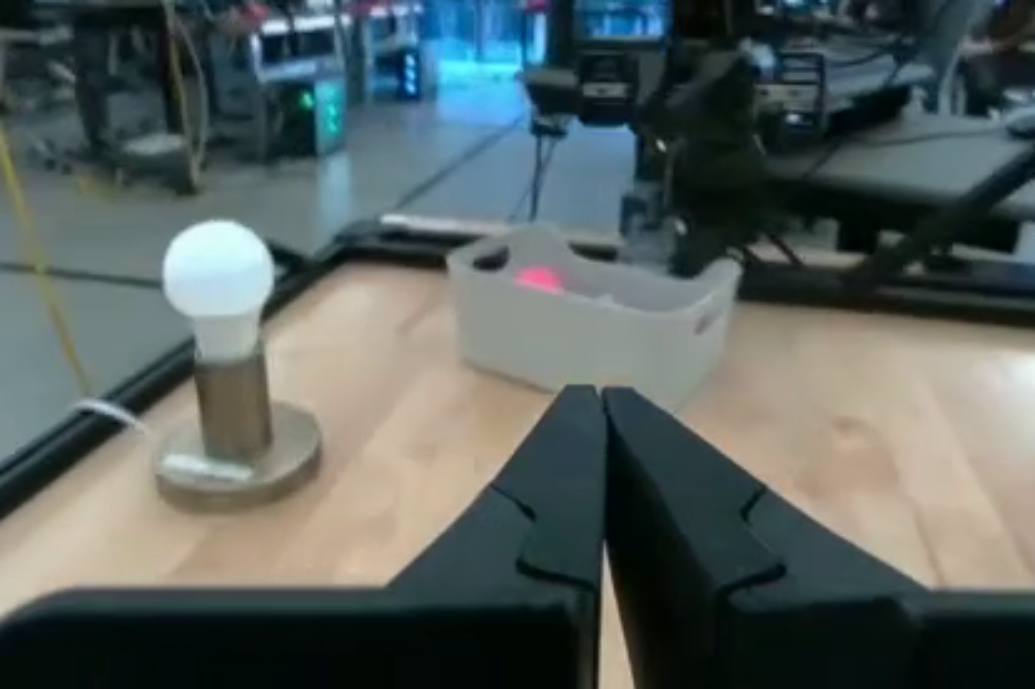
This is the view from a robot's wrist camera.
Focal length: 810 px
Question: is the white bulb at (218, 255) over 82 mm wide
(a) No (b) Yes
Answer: a

